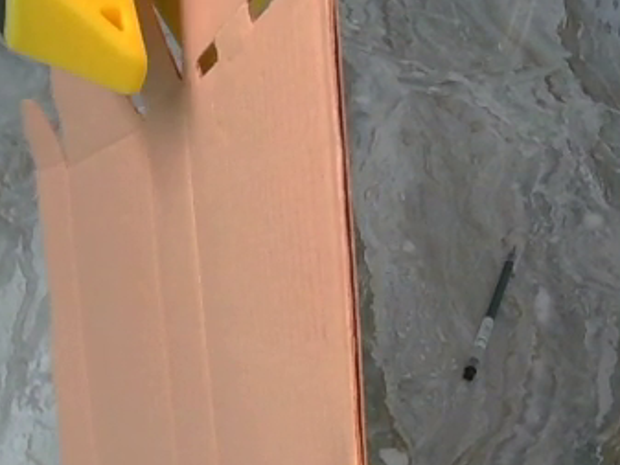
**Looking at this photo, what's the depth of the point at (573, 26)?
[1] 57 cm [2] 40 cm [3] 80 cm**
[3]

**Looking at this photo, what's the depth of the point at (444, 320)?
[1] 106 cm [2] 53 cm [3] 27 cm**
[2]

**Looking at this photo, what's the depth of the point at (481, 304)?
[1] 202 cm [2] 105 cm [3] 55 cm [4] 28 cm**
[3]

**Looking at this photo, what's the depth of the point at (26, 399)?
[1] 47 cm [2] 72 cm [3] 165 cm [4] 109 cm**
[1]

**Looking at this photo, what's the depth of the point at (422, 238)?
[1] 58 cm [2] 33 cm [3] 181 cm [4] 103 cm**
[1]

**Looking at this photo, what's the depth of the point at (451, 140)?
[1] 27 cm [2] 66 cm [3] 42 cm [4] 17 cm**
[2]

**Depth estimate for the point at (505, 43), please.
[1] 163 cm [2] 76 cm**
[2]

